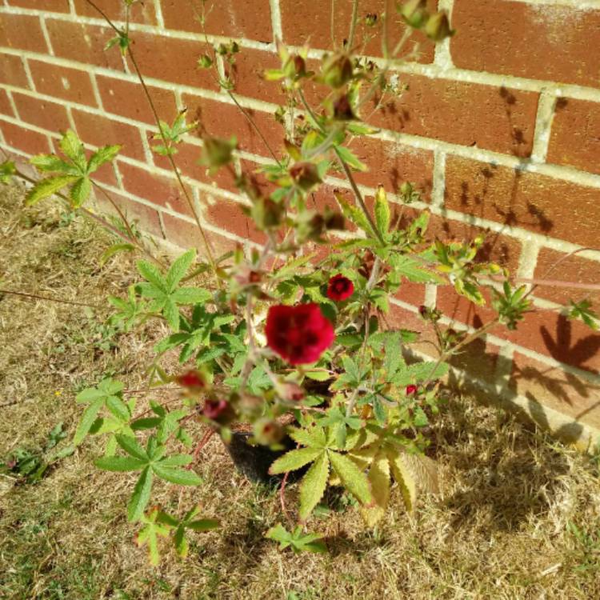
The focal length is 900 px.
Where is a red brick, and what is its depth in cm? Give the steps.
Position in the image: (462, 114)
Edges: (371, 102), (534, 123)
Apparent size = √((534 - 371)² + (123 - 102)²) = 164 px
True size ≈ 18.1 cm
Depth = focal length × true size / apparent size = 900 × 18.1 / 164 = 99.3 cm
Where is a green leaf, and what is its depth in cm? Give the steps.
Position in the image: (314, 486)
Edges: (302, 520), (326, 451)
Apparent size = √((326 - 302)² + (520 - 451)²) = 73 px
True size ≈ 7.9 cm
Depth = focal length × true size / apparent size = 900 × 7.9 / 73 = 97.4 cm
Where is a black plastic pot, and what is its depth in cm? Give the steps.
Position in the image: (255, 457)
Edges: (225, 446), (282, 476)
Apparent size = √((282 - 225)² + (476 - 446)²) = 64 px
True size ≈ 8.2 cm
Depth = focal length × true size / apparent size = 900 × 8.2 / 64 = 115.3 cm
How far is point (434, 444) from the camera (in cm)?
121.3
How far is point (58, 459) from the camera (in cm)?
126.8
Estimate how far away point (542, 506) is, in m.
1.12
